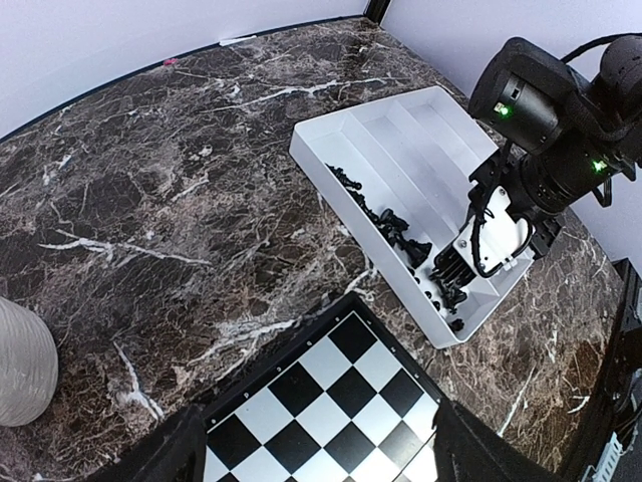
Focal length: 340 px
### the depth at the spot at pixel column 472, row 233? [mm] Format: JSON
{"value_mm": 257}

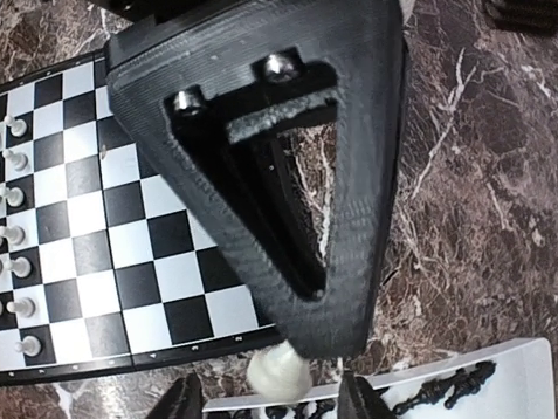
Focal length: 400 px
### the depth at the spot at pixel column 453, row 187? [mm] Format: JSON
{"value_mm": 313}

